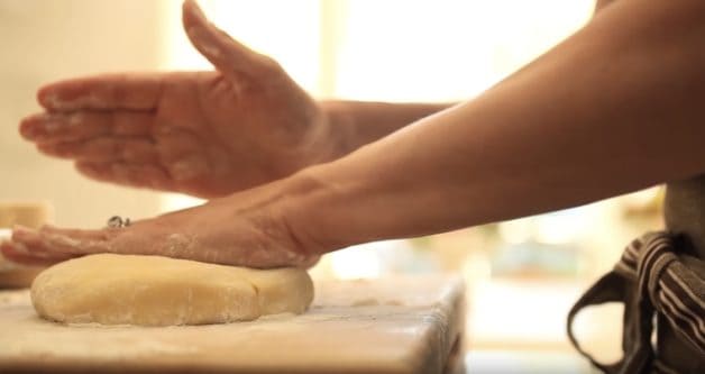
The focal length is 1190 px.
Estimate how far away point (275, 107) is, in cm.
79.9
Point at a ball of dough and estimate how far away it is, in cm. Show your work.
Location: (164, 292)
Edge pixels: (31, 290), (312, 292)
Size in the image = √((312 - 31)² + (292 - 290)²) = 281 px
Actual size ≈ 15.5 cm
Depth = focal length · actual size / size in the image = 1190 · 15.5 / 281 = 65.6 cm
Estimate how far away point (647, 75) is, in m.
0.596
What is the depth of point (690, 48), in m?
0.592
